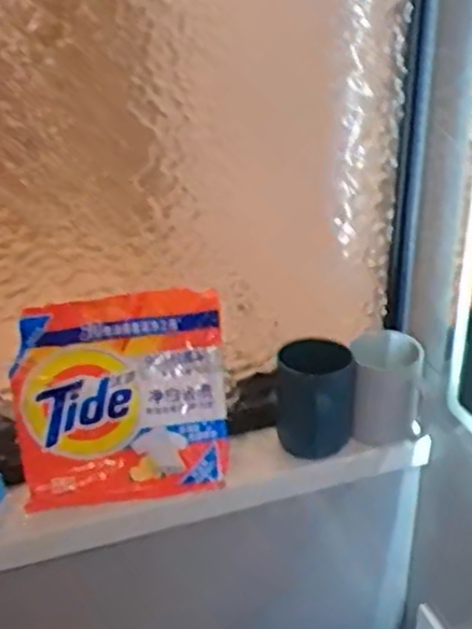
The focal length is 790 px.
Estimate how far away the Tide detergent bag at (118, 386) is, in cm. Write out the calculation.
Edge pixels: (118, 295), (118, 501)
Actual size ≈ 20.7 cm
Size in pixels = 501 - 295 = 206 px
Depth = focal length × actual size / size in pixels = 790 × 20.7 / 206 = 79.4 cm
